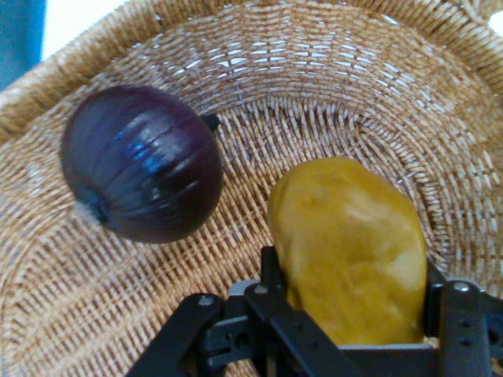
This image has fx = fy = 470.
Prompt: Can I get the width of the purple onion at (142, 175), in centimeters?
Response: Around 7.4 centimeters

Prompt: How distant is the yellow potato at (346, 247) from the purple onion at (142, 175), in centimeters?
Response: Around 8.9 centimeters

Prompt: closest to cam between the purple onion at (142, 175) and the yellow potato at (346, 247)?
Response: The yellow potato

